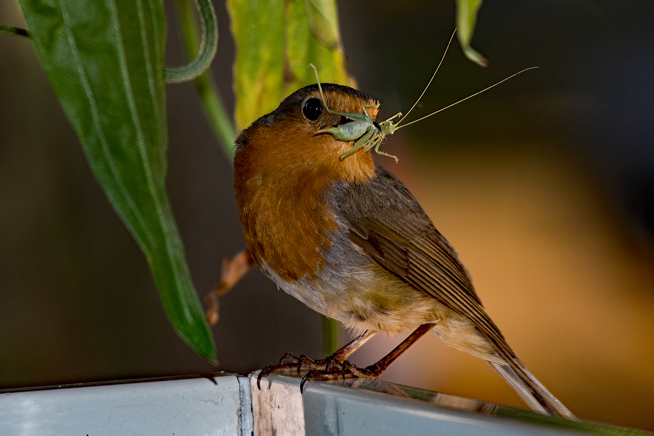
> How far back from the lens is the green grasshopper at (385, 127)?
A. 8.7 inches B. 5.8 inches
A
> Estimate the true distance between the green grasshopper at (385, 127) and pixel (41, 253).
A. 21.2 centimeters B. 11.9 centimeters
B
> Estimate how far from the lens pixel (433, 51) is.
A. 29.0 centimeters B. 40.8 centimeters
A
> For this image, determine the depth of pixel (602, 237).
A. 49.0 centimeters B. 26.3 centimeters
B
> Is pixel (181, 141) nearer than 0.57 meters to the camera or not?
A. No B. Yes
B
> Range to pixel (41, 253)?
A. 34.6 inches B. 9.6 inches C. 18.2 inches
B
